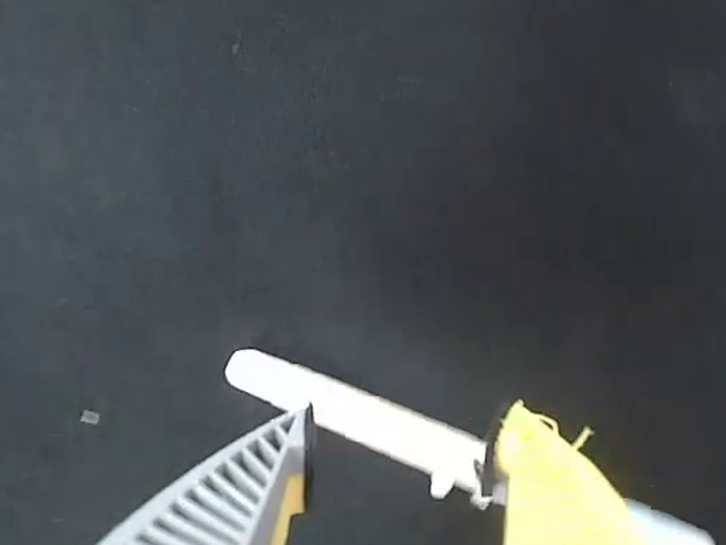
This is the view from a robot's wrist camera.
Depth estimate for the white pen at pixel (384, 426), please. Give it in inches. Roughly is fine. 7 inches
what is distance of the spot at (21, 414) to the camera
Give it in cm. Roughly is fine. 17 centimeters
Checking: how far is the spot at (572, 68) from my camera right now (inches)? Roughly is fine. 7 inches
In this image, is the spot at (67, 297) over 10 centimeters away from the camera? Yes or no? yes
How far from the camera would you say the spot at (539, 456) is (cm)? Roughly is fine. 11 centimeters
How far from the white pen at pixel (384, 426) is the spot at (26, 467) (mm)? 100 millimeters
